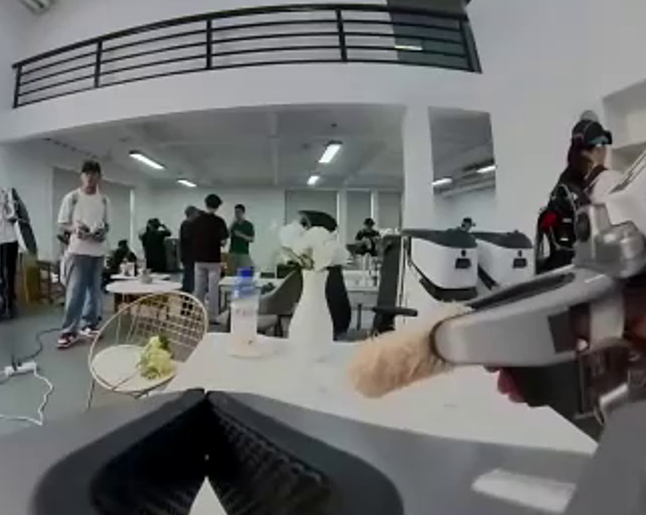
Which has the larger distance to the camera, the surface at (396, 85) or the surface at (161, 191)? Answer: surface at (161, 191)
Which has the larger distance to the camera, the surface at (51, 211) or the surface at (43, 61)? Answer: surface at (51, 211)
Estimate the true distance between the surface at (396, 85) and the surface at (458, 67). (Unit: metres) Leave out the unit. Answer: 1.01
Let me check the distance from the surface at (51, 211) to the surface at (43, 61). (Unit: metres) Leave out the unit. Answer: 2.50
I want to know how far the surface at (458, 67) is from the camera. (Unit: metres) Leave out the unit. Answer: 3.37
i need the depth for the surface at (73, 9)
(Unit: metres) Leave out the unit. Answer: 2.51
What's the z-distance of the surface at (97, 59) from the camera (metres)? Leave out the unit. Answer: 2.65
